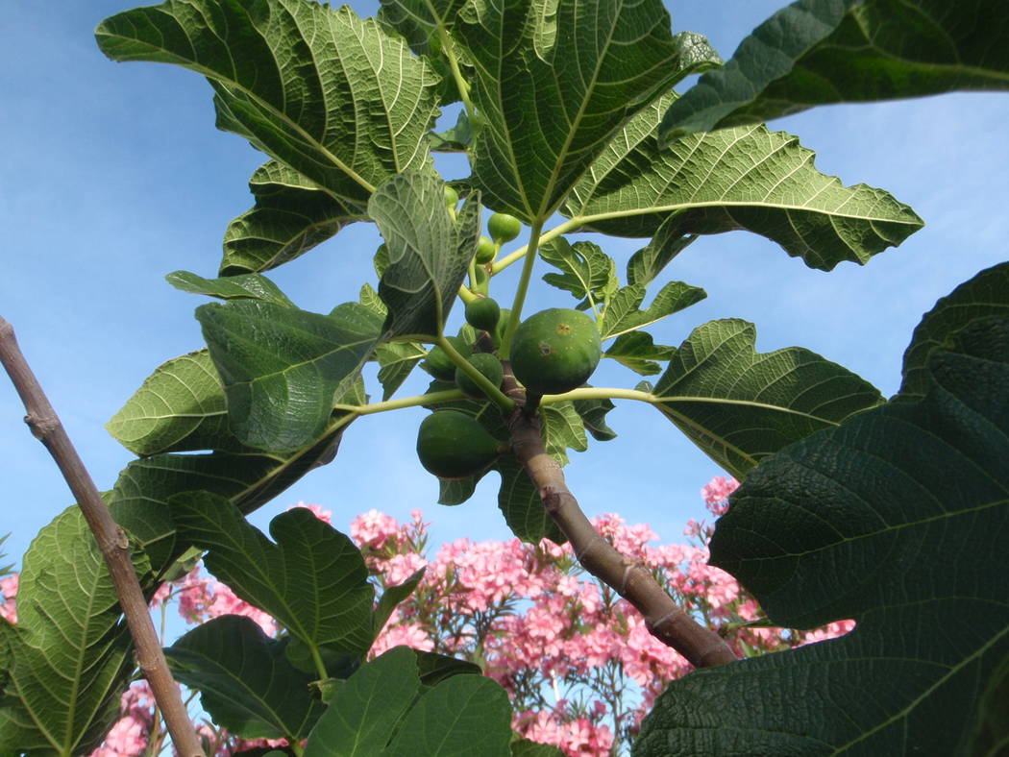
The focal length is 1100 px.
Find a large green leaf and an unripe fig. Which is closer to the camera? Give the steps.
Large green leaf: at (733, 192), depth ≈ 57.3 cm
Unripe fig: at (555, 351), depth ≈ 50.9 cm
Depths: 50.9 < 57.3
Closer to the camera: unripe fig
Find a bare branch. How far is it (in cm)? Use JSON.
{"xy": [606, 554], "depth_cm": 46.7}
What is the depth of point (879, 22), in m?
0.292
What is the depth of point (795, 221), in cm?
57.0
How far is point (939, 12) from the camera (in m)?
0.294
